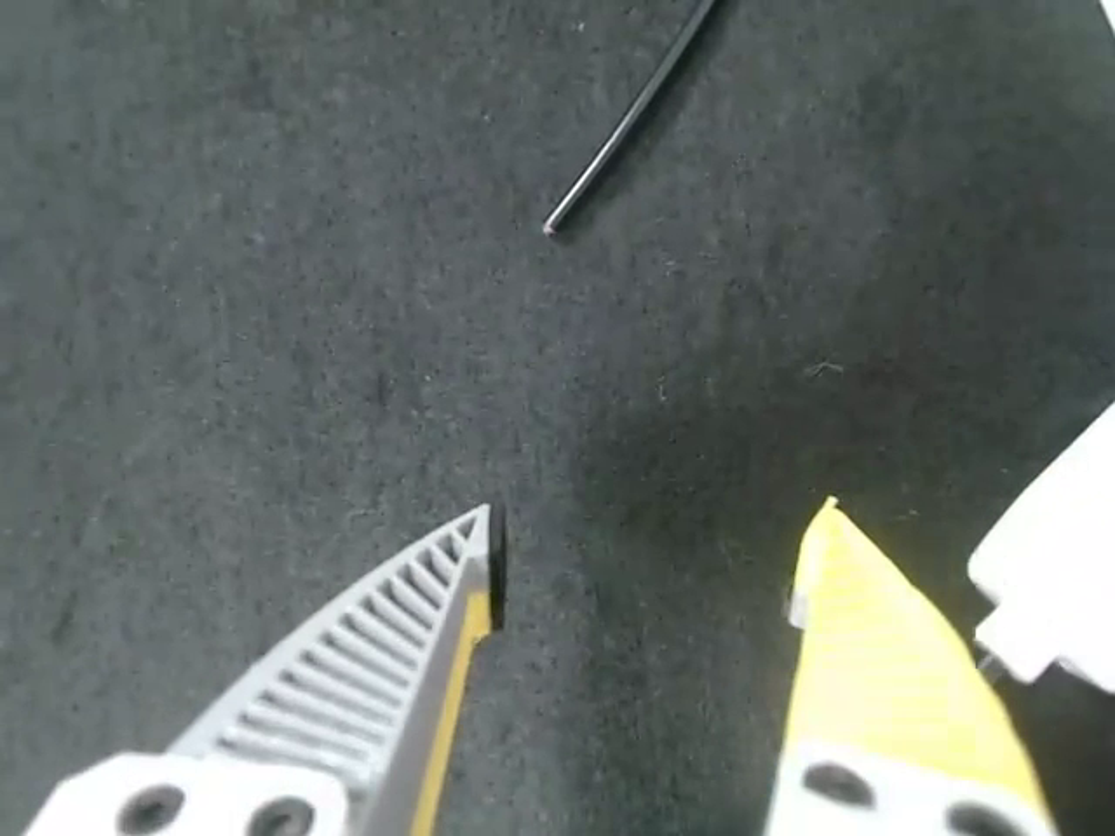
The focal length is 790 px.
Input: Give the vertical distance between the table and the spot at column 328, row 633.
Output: 6.1 centimetres
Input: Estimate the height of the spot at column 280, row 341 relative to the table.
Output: 0.0 centimetres
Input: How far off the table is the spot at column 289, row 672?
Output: 6.8 centimetres
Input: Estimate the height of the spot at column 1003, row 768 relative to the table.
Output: 7.3 centimetres
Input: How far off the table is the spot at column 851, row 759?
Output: 7.3 centimetres
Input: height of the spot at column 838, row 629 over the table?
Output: 5.2 centimetres
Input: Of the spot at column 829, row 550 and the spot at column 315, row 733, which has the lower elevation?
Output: the spot at column 829, row 550
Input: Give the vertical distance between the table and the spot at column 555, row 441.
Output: 0.0 centimetres
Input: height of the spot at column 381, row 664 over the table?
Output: 6.6 centimetres
